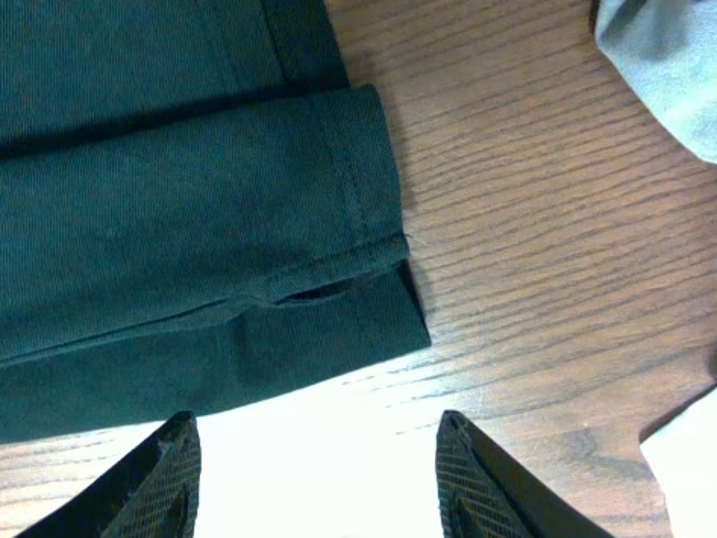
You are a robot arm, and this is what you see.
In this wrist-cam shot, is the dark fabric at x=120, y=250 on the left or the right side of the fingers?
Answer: Left, that's it.
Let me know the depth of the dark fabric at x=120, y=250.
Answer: 17.2 cm.
